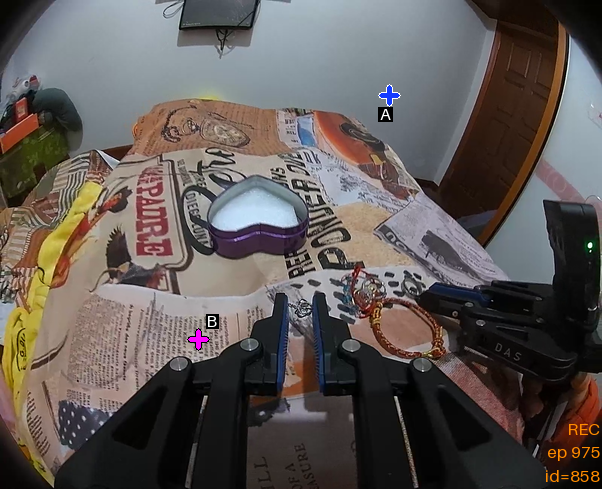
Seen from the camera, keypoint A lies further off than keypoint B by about 1174 millimetres.
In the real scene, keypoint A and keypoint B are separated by 1765 millimetres, point to point.
